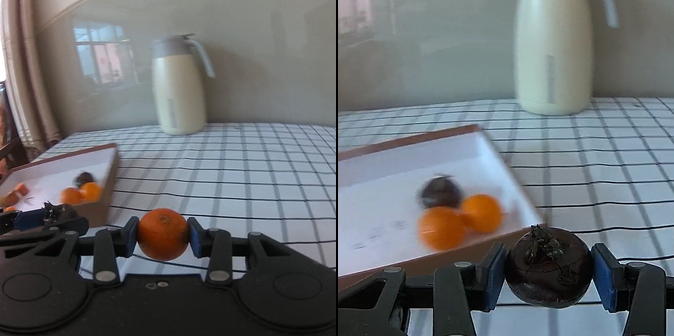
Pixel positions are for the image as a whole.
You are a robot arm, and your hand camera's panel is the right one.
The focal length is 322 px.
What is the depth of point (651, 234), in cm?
28.0
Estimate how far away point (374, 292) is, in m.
0.08
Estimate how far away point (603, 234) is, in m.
0.28
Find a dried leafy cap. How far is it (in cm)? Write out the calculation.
Pixel: (545, 246)
Endpoints: (531, 243), (564, 249)
Size in pixels = sqrt((564 - 531)^2 + (249 - 243)^2) = 34 px
Actual size ≈ 1.4 cm
Distance from the camera = focal length * actual size / size in pixels = 322 * 1.4 / 34 = 13.3 cm
